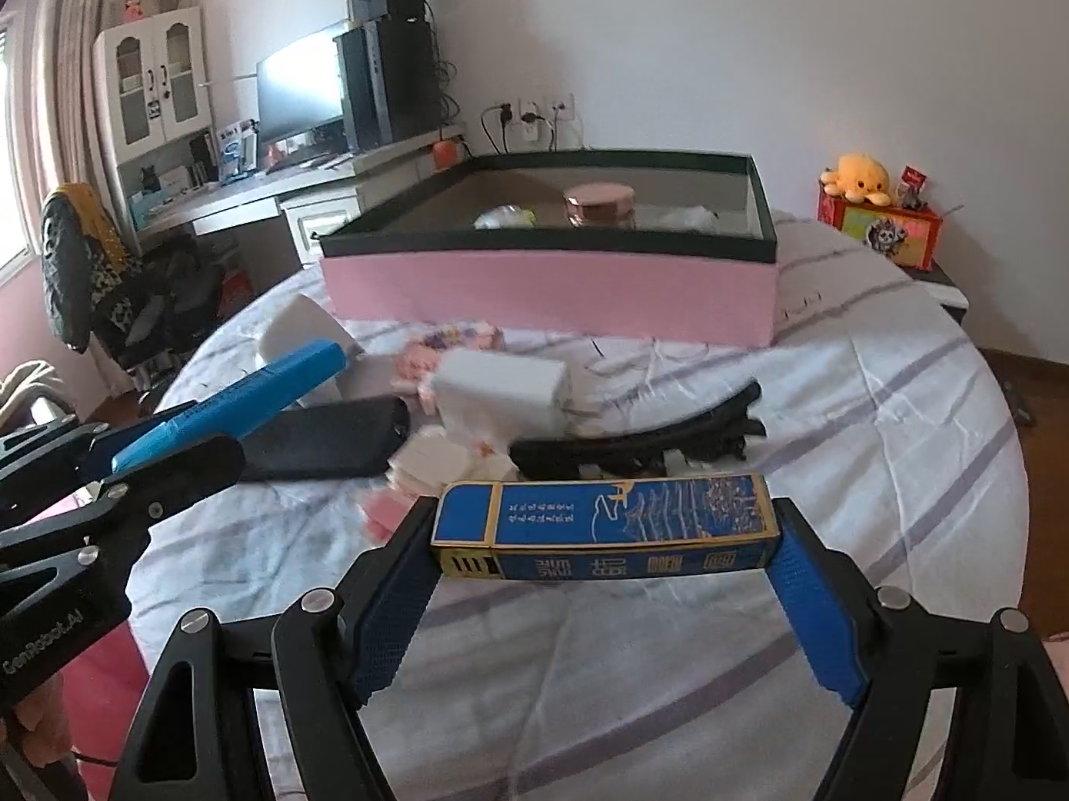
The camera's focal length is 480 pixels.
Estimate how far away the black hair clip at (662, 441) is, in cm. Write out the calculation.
Actual size ~ 8.4 cm
Edge pixels: (523, 477), (753, 418)
Apparent size = sqrt((753 - 523)**2 + (477 - 418)**2) = 237 px
Depth = focal length * actual size / apparent size = 480 * 8.4 / 237 = 17.0 cm
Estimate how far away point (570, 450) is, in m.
0.162
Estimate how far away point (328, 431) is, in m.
0.181
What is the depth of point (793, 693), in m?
0.098
